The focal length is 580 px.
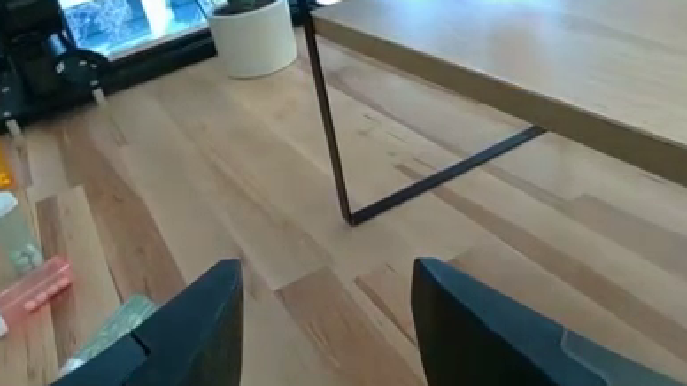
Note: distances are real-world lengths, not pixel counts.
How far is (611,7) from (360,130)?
276 millimetres

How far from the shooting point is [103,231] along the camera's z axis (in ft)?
1.432

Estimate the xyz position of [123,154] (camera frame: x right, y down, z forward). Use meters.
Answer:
(-0.218, -0.037, 0.545)

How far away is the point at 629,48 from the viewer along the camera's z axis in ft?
0.694

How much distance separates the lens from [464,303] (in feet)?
0.280

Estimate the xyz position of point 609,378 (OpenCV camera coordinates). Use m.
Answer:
(0.029, 0.020, 0.065)

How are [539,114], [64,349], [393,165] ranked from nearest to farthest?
[539,114], [64,349], [393,165]

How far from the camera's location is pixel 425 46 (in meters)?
0.246

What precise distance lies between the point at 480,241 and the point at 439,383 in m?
0.276

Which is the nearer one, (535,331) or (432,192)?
(535,331)

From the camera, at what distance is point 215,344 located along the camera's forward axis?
0.076 m

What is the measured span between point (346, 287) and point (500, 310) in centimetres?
26.3

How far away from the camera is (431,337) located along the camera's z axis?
97 millimetres

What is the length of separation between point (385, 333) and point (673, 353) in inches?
5.21

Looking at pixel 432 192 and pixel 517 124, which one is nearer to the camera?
pixel 432 192

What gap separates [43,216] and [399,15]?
0.357 meters

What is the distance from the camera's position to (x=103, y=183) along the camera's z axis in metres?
0.505

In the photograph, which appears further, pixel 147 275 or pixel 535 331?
pixel 147 275

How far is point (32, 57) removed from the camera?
0.645 meters

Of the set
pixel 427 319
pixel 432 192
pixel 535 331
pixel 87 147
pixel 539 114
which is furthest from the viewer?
pixel 87 147

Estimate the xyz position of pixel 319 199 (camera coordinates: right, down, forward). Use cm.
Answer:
(-1.9, 0.5, 42.7)

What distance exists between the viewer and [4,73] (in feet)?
2.281

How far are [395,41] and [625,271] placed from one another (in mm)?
182
